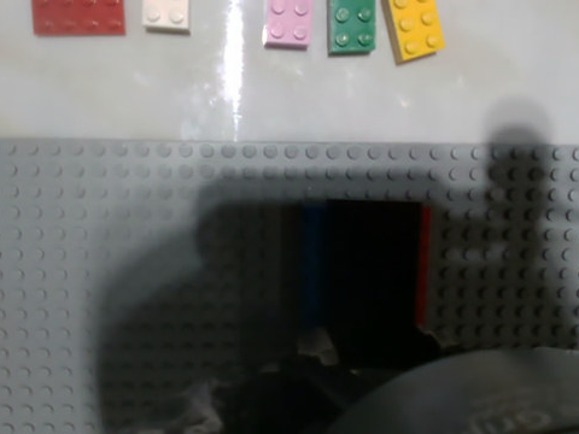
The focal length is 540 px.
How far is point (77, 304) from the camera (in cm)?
21.1
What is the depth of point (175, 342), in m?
0.21
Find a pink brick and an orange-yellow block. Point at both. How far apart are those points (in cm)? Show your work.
Pink brick: pixel (286, 35), depth ≈ 19.5 cm
Orange-yellow block: pixel (415, 37), depth ≈ 19.7 cm
Gap across the image ≈ 4.6 cm
Depth gap = 19.7 − 19.5 = 0.2 cm
Straight-line distance = √(gap across the image² + depth gap²) = √(4.6² + 0.2²) = 4.6 cm
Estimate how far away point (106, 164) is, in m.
0.20
